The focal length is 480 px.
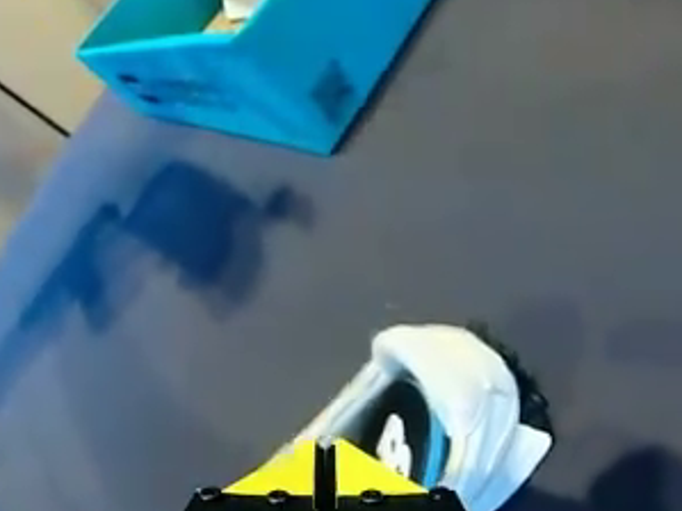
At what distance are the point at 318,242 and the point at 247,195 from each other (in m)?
0.102

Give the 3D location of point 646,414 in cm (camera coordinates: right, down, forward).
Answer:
(16.6, 8.4, 21.2)

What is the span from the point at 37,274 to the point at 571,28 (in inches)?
27.67

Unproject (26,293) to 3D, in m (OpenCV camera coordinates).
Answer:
(-0.449, 0.052, 0.580)

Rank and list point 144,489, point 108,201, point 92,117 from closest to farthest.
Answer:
point 144,489 < point 108,201 < point 92,117

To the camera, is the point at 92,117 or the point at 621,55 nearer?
the point at 621,55

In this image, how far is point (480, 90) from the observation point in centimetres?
35.8

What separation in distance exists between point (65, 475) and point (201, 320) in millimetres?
234

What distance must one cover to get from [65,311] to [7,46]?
5.445ft

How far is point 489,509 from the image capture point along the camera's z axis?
8.41 inches

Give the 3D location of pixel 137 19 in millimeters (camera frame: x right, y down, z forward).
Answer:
(-272, -322, 554)

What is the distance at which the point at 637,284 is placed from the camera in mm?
244

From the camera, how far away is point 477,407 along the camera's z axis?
0.172m

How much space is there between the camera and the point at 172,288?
423 millimetres

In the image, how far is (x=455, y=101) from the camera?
0.364m

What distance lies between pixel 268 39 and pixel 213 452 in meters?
0.300

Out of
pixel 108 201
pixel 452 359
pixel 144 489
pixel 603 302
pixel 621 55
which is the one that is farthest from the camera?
pixel 108 201

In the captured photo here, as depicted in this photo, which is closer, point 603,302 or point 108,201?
point 603,302

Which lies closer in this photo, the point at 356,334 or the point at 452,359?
the point at 452,359

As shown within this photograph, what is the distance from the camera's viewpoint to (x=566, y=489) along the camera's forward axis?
0.216m

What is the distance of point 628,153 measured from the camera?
0.910 feet

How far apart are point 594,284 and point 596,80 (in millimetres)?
164

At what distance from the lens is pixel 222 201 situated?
441mm
